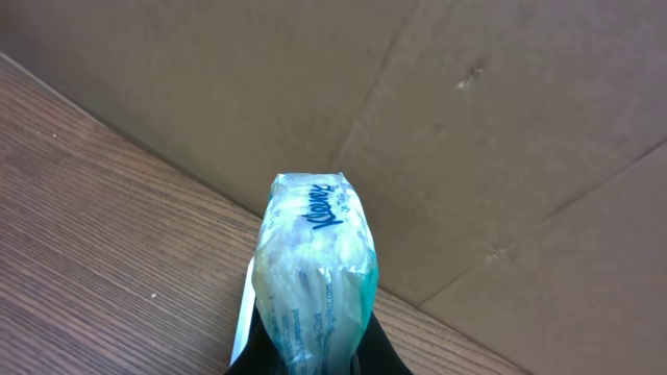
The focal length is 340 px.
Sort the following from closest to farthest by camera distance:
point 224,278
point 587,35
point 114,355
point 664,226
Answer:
point 587,35, point 664,226, point 114,355, point 224,278

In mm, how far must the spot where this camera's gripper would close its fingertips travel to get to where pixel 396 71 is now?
150

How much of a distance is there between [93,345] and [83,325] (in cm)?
1.7

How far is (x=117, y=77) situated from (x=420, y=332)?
1.273ft

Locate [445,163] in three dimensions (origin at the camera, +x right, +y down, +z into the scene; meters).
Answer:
(0.077, -0.015, 0.225)

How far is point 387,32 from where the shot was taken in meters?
0.186

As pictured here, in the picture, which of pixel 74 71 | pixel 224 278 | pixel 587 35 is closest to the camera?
pixel 587 35

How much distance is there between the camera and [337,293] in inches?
2.68

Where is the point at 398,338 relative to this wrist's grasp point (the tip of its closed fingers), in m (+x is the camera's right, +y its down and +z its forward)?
(0.065, 0.109, 0.224)

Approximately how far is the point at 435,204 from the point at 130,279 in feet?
0.829

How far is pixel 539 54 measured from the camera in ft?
0.534

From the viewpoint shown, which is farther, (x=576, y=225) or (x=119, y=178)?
(x=119, y=178)

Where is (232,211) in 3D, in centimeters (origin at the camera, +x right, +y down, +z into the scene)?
(-10.0, 2.7, 34.6)

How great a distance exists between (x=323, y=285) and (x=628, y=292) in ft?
0.879

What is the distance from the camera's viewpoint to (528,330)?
0.300 meters

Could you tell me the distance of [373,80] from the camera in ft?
0.684

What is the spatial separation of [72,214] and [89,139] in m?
0.092

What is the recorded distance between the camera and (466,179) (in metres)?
0.226

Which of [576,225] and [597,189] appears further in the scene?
[576,225]

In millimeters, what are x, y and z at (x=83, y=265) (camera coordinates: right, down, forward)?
(-201, 65, 273)

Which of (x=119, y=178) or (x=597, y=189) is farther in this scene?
(x=119, y=178)

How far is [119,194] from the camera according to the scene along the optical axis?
0.320m

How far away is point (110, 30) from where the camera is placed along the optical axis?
0.292 meters

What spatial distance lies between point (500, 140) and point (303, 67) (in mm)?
132

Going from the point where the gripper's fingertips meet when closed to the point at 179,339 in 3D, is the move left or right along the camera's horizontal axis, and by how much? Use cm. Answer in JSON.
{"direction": "left", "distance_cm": 11.8}

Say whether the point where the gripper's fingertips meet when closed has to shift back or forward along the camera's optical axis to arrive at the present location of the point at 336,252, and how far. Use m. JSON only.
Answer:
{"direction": "back", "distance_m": 0.023}

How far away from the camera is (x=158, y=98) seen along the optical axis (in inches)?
12.56
